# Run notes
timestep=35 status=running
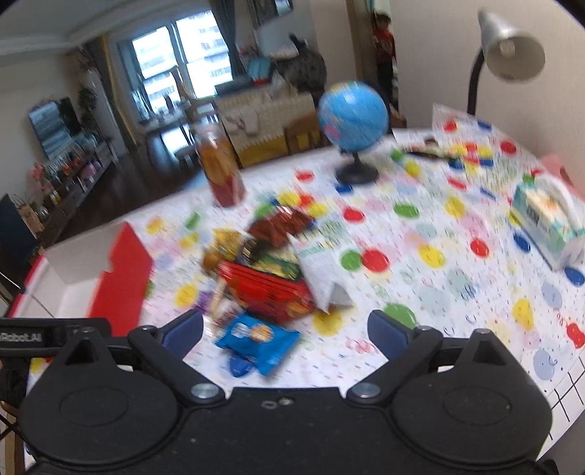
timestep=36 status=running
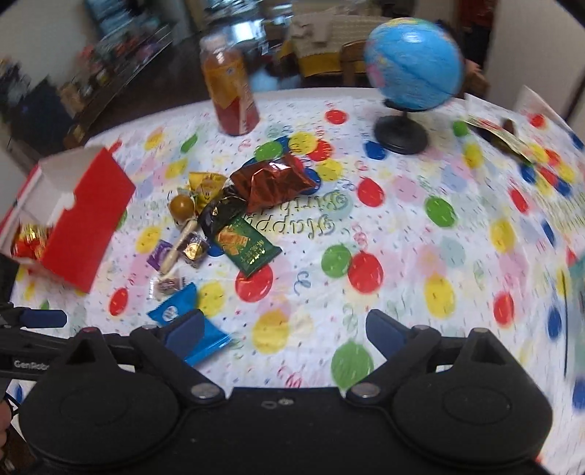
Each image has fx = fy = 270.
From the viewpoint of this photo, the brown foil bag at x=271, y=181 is 33.3 centimeters away.
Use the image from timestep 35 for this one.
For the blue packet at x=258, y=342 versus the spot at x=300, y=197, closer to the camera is the blue packet at x=258, y=342.
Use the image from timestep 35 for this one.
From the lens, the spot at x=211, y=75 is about 405.6 centimeters away.
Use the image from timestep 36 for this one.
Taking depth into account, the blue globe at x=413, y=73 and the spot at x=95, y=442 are 37.7 centimeters apart.
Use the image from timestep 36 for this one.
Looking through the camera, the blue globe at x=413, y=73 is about 24.9 centimeters away.
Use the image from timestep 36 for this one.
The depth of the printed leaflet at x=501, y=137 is 34.1 centimeters.
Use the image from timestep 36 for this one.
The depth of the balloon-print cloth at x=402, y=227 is 32.0 centimeters.
